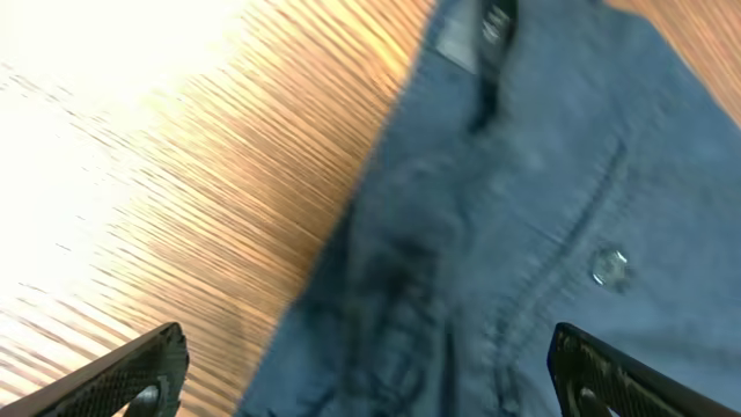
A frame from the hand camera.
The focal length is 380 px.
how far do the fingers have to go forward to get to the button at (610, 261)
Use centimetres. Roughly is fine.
8
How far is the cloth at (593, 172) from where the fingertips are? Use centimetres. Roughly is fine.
13
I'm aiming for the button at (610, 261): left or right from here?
right
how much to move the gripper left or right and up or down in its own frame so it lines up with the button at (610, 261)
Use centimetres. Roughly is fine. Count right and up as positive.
12, -3
